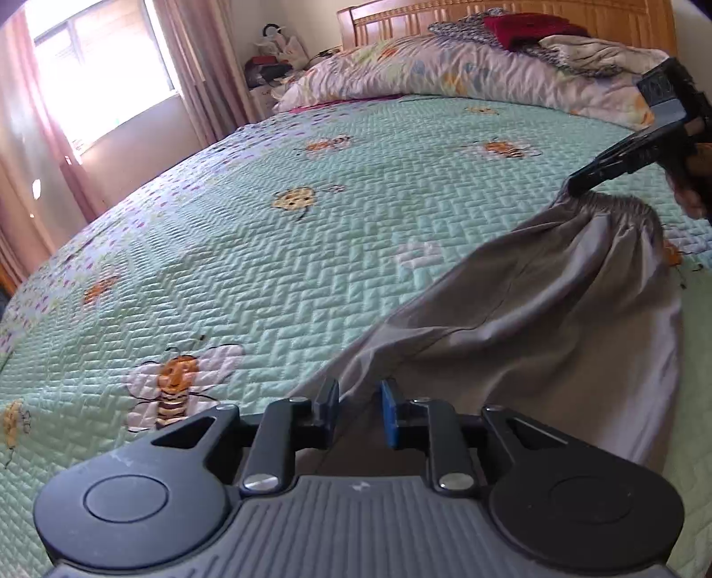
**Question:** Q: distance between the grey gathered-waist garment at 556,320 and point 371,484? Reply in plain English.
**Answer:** That's roughly 18.3 centimeters.

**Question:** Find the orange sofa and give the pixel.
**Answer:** This image doesn't seem to have an orange sofa in it.

